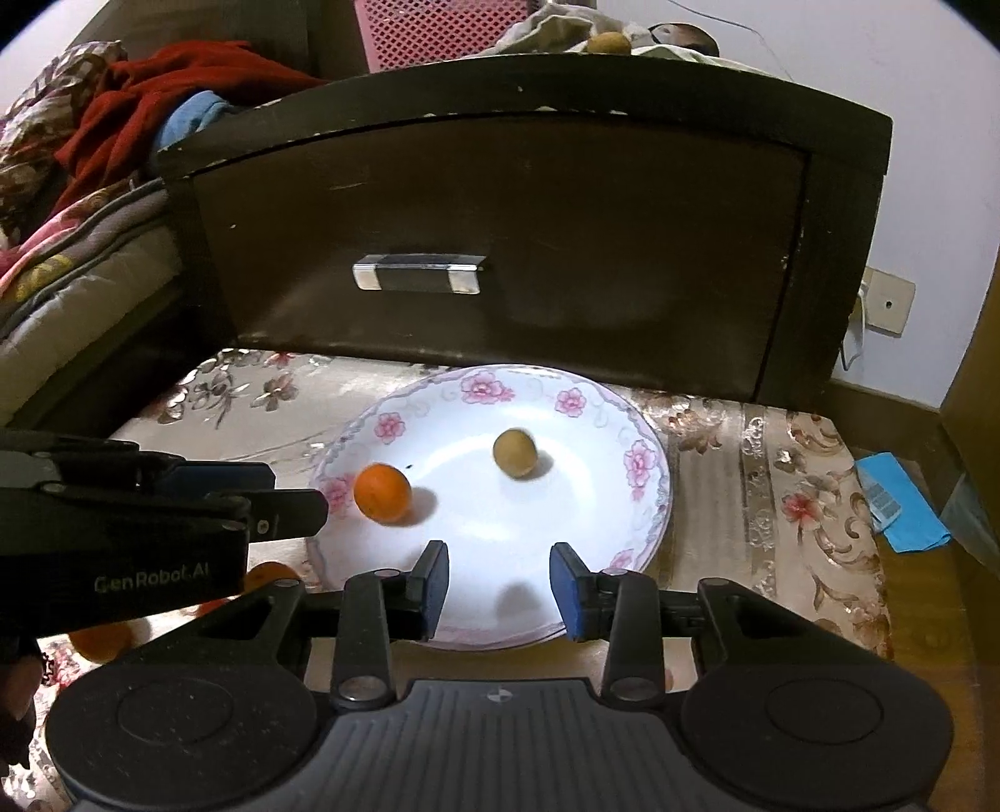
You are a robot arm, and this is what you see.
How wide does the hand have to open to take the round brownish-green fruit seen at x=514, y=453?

2.7 centimetres.

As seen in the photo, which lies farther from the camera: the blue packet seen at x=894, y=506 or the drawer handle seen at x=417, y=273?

The blue packet.

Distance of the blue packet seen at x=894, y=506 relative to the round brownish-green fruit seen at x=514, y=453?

67.0 centimetres.

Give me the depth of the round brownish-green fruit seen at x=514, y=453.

24.3 centimetres.

